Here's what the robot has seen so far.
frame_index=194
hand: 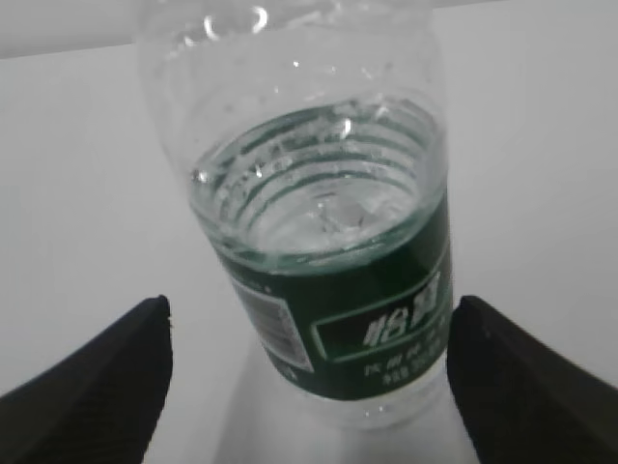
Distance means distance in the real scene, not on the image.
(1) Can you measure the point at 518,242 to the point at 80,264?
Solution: Around 20.5 centimeters
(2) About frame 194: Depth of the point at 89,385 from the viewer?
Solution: Around 7.7 centimeters
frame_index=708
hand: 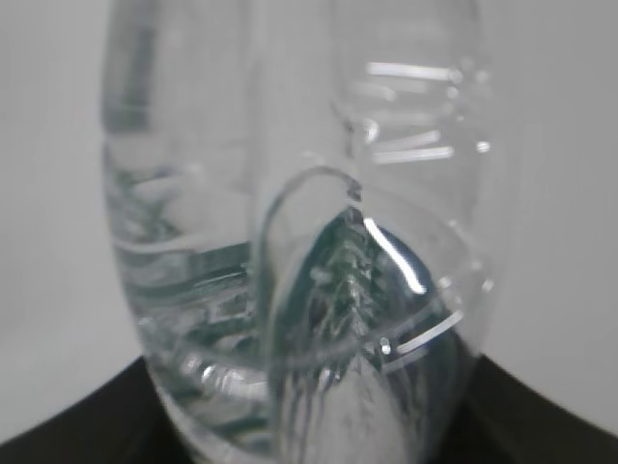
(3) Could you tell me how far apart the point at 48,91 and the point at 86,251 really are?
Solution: Around 9.8 centimeters
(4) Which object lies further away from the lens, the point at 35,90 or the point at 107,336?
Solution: The point at 107,336
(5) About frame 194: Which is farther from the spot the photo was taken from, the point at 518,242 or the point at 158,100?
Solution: The point at 158,100
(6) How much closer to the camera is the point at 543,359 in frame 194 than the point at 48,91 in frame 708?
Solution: 18.4 centimeters
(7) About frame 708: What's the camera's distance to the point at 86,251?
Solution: Around 30.0 centimeters
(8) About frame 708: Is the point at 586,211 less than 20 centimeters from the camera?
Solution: No
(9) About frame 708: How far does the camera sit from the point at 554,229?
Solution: Around 30.8 centimeters
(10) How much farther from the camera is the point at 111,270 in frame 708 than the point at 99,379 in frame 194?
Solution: 24.5 centimeters
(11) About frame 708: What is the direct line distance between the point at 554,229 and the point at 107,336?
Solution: Around 30.4 centimeters
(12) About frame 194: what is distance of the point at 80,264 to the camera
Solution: Around 23.9 centimeters
